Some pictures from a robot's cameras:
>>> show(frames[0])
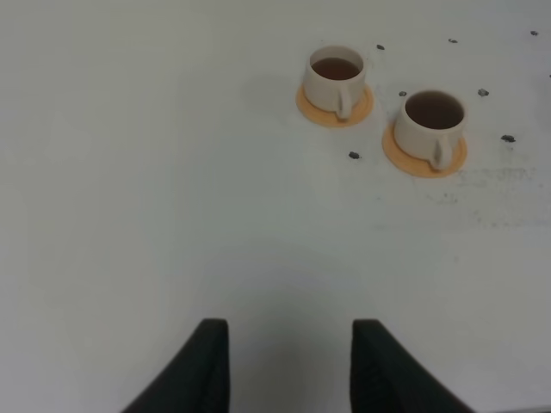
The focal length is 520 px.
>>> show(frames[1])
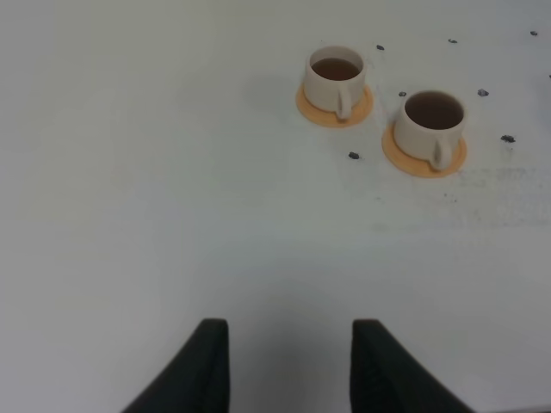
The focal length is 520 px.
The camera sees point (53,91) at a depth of 555 millimeters.
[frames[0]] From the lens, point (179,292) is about 406 millimeters away.
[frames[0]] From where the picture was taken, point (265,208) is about 457 millimeters away.
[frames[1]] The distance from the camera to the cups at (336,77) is 521 millimeters.
